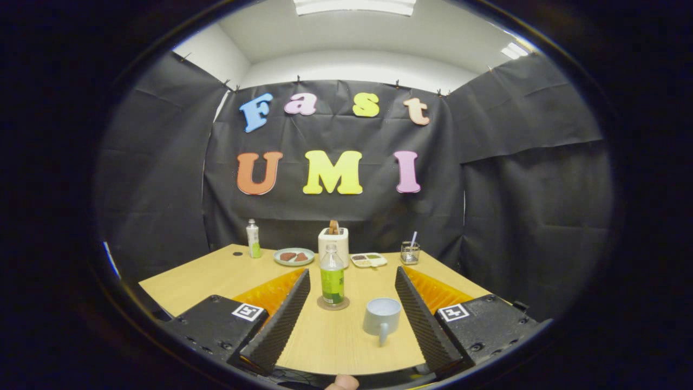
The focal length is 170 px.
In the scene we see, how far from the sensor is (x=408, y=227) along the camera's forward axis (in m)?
1.02

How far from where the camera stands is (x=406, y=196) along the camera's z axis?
102.9 cm

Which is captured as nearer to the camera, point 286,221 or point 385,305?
point 385,305

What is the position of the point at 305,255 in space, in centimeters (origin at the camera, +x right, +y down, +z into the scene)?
(-22.7, 31.6, 78.7)

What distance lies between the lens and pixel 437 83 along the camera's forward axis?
108.3 cm

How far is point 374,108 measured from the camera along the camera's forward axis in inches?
42.12

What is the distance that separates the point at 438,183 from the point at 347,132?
0.70m

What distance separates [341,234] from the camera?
2.710 ft

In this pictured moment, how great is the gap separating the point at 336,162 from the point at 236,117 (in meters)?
0.86

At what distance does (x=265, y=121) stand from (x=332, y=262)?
1122 mm

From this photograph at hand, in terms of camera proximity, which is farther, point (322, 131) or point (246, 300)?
point (322, 131)

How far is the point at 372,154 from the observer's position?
1.05 m

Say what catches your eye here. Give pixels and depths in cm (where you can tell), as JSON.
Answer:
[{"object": "round coaster", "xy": [333, 303], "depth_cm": 40.1}, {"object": "glass holder", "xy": [410, 252]}, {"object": "small tray", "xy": [368, 259], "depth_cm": 77.1}, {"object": "bottle", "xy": [332, 281], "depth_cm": 39.6}, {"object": "white toaster", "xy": [335, 239], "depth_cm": 69.1}, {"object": "plate", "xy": [294, 257], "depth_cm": 74.2}]

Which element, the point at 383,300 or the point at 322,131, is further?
the point at 322,131

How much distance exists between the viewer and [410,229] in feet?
3.34

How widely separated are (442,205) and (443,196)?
0.06 meters

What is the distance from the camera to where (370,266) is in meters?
0.71

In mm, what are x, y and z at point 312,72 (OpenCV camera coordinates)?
(-326, -1191, 1028)
